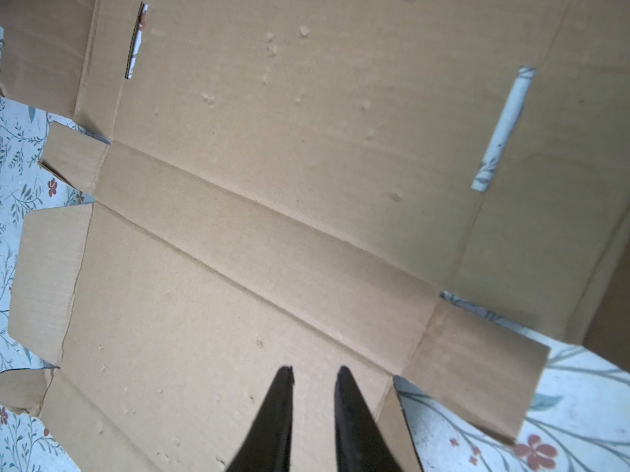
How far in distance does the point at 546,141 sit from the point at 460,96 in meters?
0.044

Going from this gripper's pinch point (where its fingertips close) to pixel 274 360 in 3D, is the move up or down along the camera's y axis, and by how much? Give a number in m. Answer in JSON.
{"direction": "down", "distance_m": 0.027}

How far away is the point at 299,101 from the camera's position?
0.546ft

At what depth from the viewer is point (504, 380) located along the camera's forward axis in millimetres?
130

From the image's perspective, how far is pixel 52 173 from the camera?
25.5 cm

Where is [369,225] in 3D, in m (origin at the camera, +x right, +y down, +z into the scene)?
(0.031, -0.006, 0.152)

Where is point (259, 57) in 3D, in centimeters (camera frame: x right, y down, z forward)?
(-3.8, -11.3, 17.6)

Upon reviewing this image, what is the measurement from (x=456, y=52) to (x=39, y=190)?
380mm

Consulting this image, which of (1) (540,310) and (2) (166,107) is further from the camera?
(2) (166,107)

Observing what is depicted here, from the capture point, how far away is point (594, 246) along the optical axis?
118mm

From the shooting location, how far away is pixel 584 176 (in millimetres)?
119

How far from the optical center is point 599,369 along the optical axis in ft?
0.389

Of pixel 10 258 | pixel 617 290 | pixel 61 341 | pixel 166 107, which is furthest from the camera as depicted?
pixel 10 258

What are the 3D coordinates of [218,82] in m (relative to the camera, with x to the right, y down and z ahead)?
(-0.069, -0.103, 0.188)

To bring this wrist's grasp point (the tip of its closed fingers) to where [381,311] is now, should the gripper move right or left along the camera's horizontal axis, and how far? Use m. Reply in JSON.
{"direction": "right", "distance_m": 0.039}

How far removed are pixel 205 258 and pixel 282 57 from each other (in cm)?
13.9

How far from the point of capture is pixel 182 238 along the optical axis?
0.657 feet

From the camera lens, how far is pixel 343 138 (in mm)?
157

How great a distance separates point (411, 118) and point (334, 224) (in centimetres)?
6.9

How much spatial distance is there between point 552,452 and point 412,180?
0.135 meters

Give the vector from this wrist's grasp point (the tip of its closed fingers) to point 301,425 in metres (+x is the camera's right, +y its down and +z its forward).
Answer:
(-0.007, 0.062, 0.072)

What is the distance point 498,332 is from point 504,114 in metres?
0.100

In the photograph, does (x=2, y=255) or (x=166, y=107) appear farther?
(x=2, y=255)

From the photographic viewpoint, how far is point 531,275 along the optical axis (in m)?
0.126

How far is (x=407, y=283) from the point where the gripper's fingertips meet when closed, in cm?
7.6

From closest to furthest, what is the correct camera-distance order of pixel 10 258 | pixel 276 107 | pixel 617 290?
pixel 617 290
pixel 276 107
pixel 10 258

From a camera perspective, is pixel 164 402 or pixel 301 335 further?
pixel 164 402
